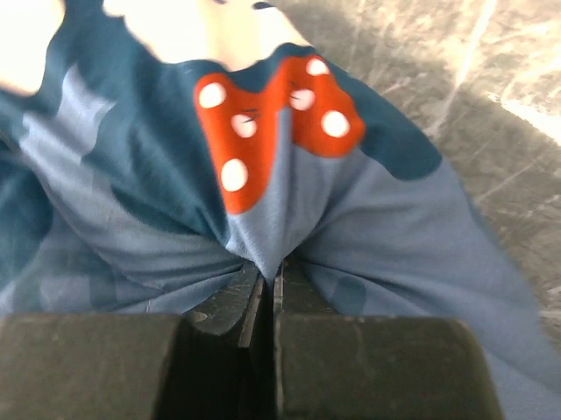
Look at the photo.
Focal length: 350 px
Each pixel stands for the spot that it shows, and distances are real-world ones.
Now find how far the point at x=47, y=397 is from the point at x=435, y=63.
Answer: I get 11.7 inches.
Work out how far the point at x=369, y=66 is from the camera's viewpoint.
Answer: 12.5 inches from the camera.
Tell me how far into the scene the point at x=225, y=144 sits, measured from the camera.
Answer: It's 5.0 inches away.
need distance the point at x=354, y=59 to the point at x=114, y=250
Answer: About 11.2 inches, straight-line.
